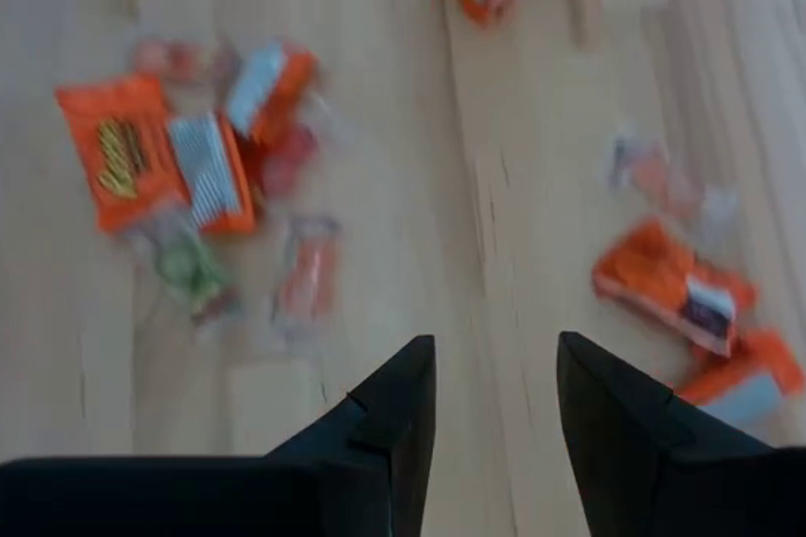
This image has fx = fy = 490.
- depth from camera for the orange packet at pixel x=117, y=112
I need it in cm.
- approximately 26.1 cm
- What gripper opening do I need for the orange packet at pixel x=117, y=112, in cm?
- approximately 4.4 cm
